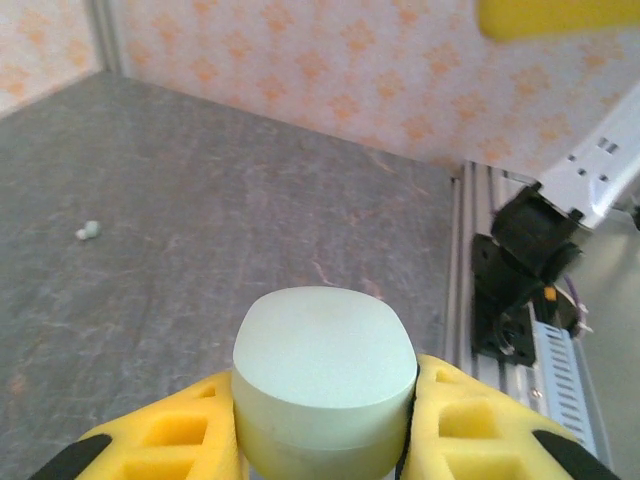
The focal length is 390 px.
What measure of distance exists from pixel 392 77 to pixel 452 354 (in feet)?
1.549

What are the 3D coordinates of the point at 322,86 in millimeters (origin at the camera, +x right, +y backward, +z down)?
(13, -715, -281)

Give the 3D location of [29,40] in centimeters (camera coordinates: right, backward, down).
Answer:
(-46.2, -63.1, -32.4)

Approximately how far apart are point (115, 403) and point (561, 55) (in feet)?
2.375

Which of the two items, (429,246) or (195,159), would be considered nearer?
(429,246)

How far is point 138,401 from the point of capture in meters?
0.340

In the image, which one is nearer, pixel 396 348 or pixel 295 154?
pixel 396 348

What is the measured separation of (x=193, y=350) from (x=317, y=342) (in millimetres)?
337

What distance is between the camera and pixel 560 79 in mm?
601

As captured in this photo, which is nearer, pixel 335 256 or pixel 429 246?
pixel 335 256

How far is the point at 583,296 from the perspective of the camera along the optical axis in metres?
0.523

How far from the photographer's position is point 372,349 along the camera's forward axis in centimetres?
7.9

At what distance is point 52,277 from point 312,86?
0.522 metres

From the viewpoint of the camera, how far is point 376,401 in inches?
2.70

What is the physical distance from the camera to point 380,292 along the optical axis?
46.9 centimetres

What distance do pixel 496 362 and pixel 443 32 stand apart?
0.491 m

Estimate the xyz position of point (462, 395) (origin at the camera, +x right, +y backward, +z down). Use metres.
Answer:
(0.027, -0.072, 0.028)

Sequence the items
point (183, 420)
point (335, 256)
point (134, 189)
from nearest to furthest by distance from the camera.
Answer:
point (183, 420) < point (335, 256) < point (134, 189)

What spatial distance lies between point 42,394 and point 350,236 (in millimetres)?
371

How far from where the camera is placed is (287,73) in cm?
71.8

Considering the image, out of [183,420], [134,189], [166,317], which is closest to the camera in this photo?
[183,420]

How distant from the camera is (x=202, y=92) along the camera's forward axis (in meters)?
0.792

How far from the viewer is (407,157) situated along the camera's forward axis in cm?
70.5
